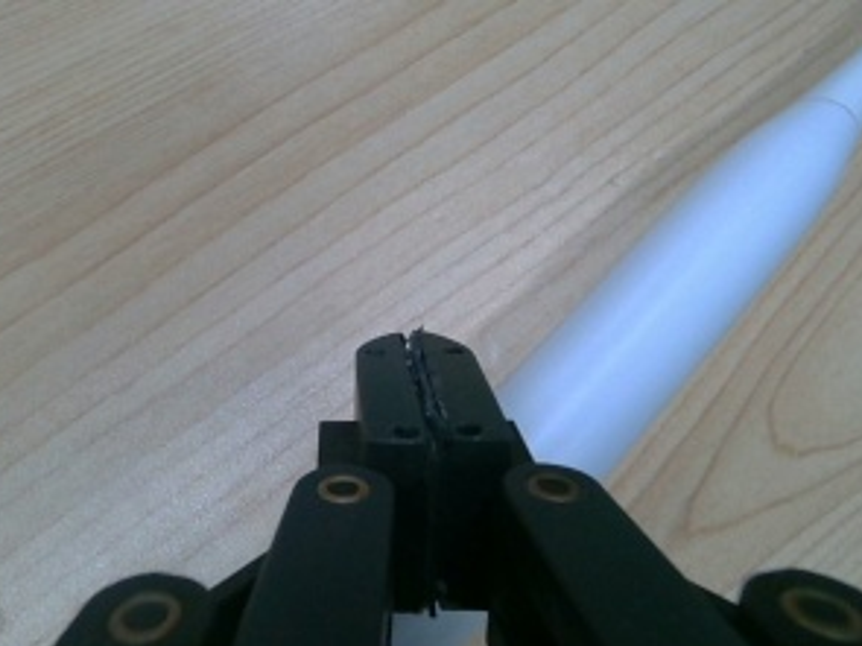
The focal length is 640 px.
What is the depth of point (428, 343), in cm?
10.1
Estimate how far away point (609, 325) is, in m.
0.126
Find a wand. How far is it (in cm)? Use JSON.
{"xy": [717, 264], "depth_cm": 13.5}
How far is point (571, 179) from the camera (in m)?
0.151
